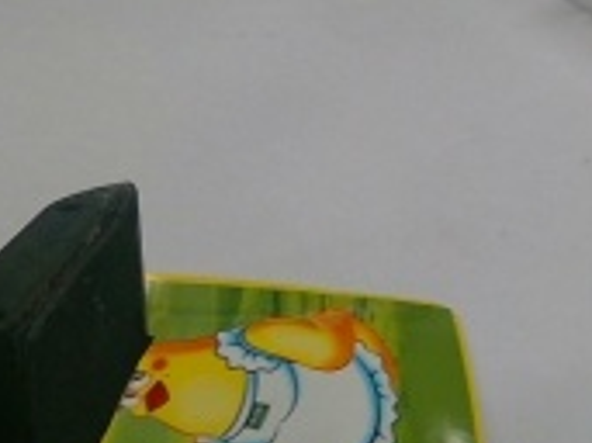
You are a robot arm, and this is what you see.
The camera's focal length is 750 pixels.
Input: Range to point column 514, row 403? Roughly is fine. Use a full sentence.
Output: Point column 514, row 403 sits 21 cm from the camera.
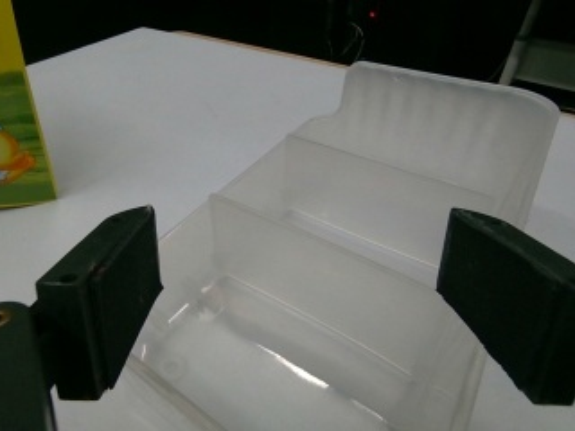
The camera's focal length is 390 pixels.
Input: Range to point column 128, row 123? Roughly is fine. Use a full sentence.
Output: Point column 128, row 123 sits 39 cm from the camera.
